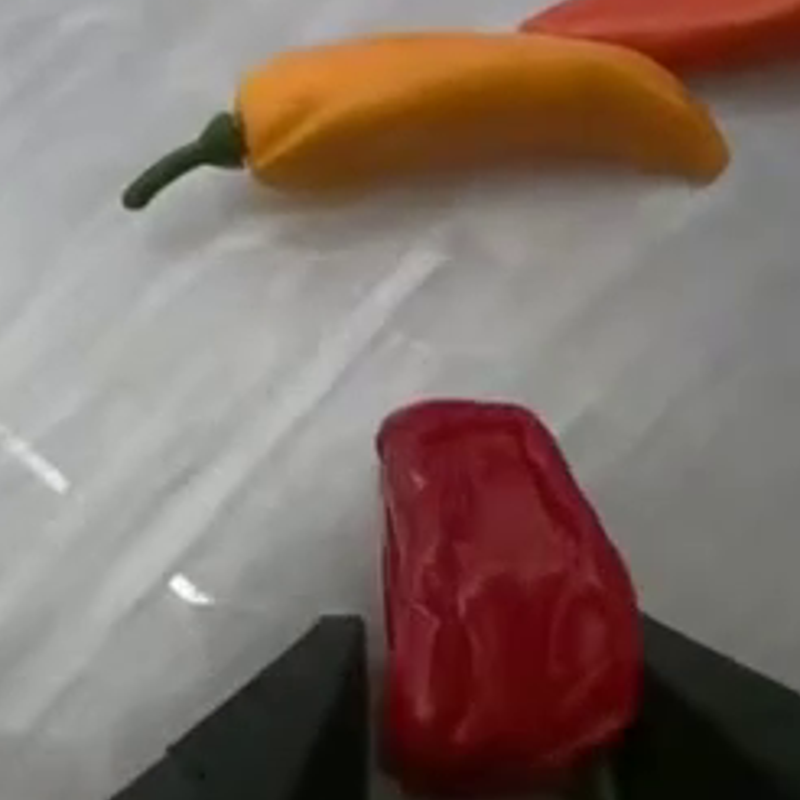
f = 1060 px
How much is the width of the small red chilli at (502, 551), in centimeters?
About 2.1 cm
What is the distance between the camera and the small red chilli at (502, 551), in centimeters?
About 8.9 cm
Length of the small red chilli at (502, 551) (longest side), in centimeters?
About 3.5 cm
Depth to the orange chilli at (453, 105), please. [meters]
About 0.106 m
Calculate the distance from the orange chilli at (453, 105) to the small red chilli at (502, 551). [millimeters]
About 47 mm
